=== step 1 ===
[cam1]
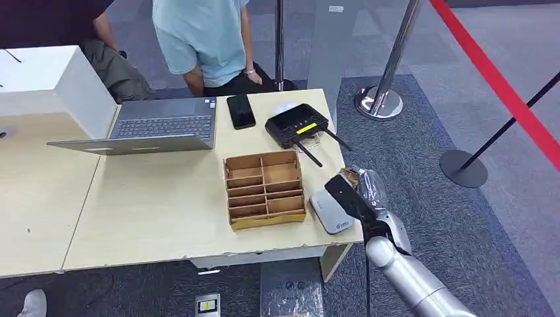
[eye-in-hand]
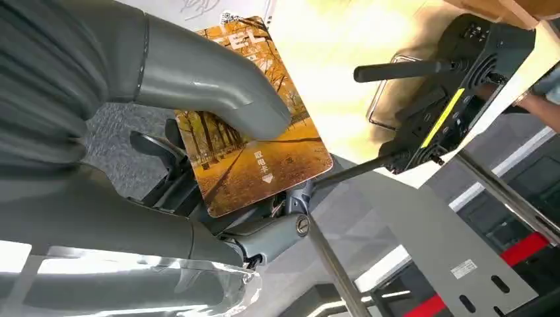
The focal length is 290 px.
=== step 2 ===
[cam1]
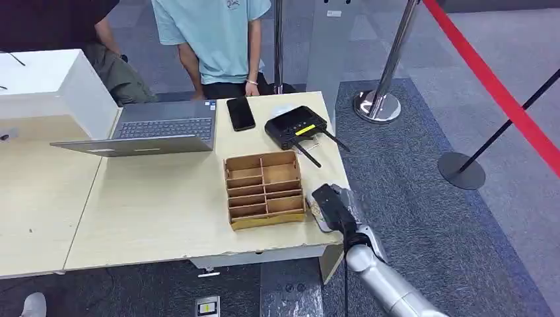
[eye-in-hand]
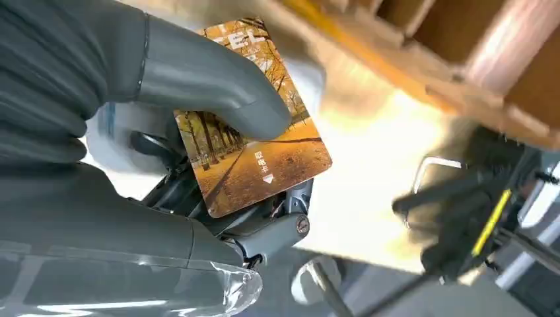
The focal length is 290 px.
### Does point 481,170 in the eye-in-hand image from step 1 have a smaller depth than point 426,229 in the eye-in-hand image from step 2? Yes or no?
no

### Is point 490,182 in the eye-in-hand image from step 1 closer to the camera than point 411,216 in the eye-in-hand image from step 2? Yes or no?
no

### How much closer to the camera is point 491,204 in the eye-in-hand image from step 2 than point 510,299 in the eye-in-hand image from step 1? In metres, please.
0.478 m

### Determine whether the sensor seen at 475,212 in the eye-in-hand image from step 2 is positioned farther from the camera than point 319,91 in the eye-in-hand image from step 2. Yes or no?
yes

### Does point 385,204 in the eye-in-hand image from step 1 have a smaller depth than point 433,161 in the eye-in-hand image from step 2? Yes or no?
no

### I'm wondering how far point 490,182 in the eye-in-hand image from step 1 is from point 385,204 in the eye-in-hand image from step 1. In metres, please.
0.445 m

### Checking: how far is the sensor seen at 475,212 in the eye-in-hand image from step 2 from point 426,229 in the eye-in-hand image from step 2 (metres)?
0.079 m

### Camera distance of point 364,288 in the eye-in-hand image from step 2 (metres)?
1.840 m

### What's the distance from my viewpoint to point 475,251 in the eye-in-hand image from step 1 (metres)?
0.829 m

